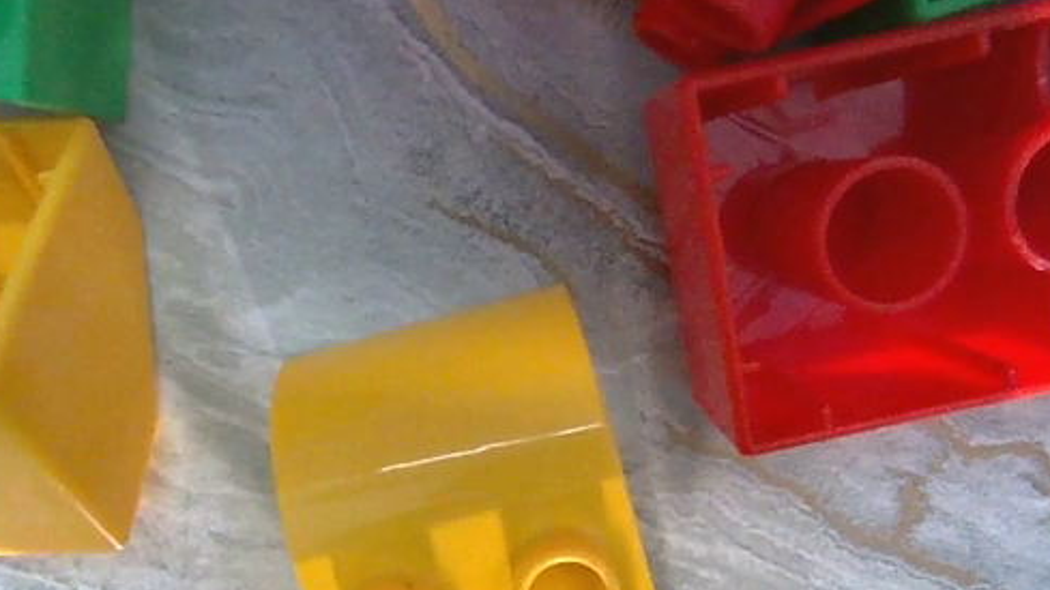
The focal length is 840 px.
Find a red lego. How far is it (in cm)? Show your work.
Location: (937, 217)
Edges: (918, 28), (998, 399)
Size in pixels = √((998 − 918)² + (399 − 28)²) = 380 px
True size ≈ 3.2 cm
Distance = focal length × true size ÷ size in pixels = 840 × 3.2 ÷ 380 = 7.1 cm
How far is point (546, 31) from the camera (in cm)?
8.5
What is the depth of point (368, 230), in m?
0.089
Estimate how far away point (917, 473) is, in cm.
9.7
